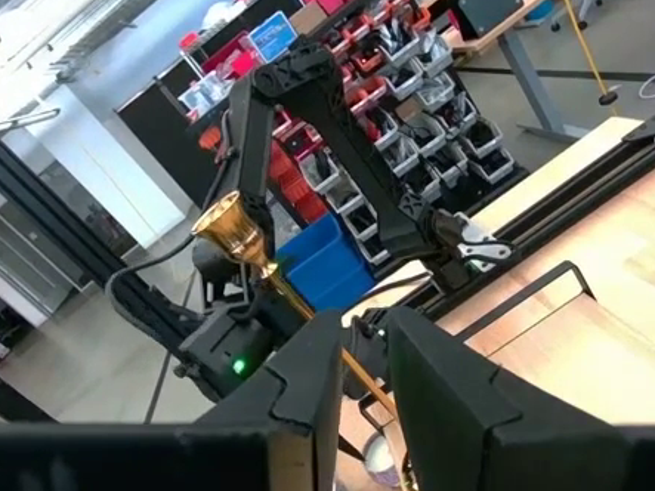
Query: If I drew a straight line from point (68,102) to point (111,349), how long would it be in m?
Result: 2.41 m
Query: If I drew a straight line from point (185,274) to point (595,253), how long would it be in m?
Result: 4.35 m
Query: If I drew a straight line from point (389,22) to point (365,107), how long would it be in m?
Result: 0.36 m
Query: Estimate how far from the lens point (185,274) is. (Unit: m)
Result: 4.60 m
